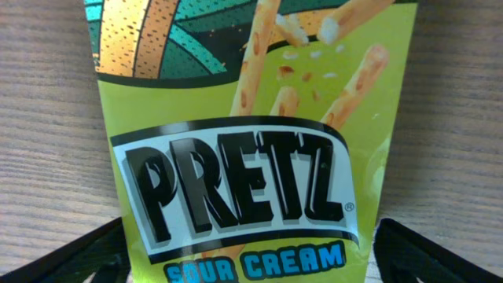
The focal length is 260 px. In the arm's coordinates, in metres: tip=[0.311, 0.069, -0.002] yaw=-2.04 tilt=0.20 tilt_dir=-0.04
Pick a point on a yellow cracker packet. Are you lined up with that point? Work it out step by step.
Yellow cracker packet: at (250, 85)
Where the gripper would land: (251, 232)
Gap right in the picture: about 0.001 m
Gap up in the picture: about 0.055 m
Picture right, in the arm's axes = (cos(yaw), sin(yaw)) = (cos(-2.04), sin(-2.04)) = (-0.452, -0.892)
Picture up, in the arm's axes = (-sin(yaw), cos(yaw)) = (0.892, -0.452)
Move = gap right * picture right + gap up * picture up = 0.001 * (-0.452, -0.892) + 0.055 * (0.892, -0.452) = (0.049, -0.026) m
Goal = tip + move = (0.311, 0.069) + (0.049, -0.026) = (0.360, 0.043) m
Length of the move = sqrt(0.049^2 + (-0.026)^2) = 0.055 m
Lined up (within 0.02 m)? 0.055 >= 0.02, so no
